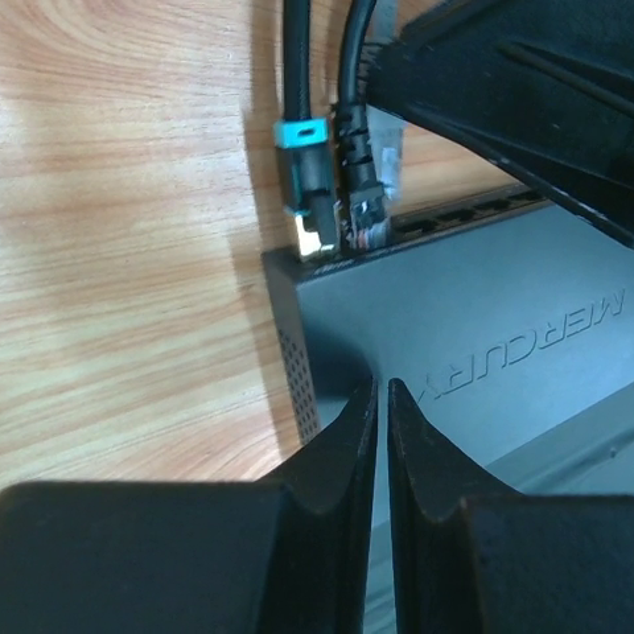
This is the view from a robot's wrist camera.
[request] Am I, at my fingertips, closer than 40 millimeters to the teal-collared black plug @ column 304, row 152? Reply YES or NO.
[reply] NO
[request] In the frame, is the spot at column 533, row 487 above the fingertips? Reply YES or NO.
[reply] NO
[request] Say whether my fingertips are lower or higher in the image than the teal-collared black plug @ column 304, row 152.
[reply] lower
